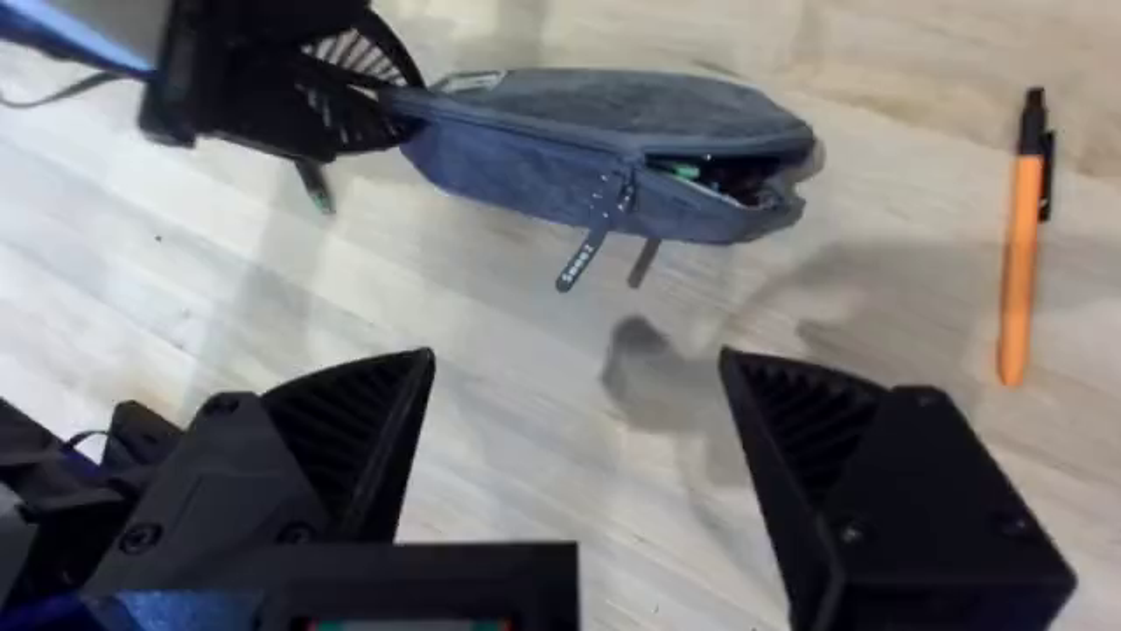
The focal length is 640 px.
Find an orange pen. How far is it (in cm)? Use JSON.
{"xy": [1020, 237], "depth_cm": 30.9}
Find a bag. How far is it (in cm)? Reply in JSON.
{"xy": [596, 148], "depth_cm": 29.2}
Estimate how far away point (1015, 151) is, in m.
0.315
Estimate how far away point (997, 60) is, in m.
0.317
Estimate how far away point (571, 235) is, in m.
0.395
